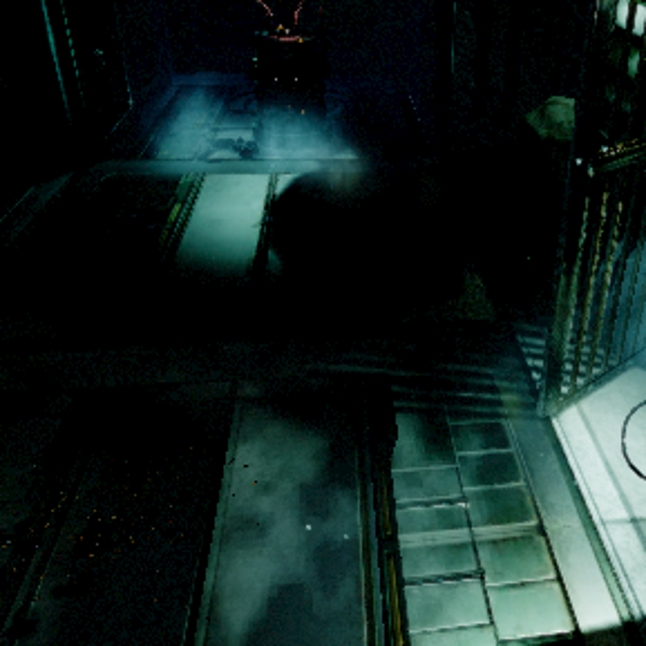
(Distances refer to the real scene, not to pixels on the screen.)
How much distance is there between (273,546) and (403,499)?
64cm

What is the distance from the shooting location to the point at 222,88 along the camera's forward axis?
431 inches

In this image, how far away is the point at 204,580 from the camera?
321cm

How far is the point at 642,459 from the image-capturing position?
3.58 meters

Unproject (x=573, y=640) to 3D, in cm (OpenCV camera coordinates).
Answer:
(101, 128, 275)

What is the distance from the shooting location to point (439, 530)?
10.9ft

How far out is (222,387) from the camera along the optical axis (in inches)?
173

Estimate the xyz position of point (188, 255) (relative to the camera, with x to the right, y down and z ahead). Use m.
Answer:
(-0.98, -0.52, 5.91)

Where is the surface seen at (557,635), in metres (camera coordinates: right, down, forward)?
(0.95, 1.27, 2.78)

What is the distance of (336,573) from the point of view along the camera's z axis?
3.16 metres

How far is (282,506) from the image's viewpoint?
11.6 ft

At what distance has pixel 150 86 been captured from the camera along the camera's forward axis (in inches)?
398

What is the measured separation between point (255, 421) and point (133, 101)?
6.28 m

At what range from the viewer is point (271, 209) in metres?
6.69
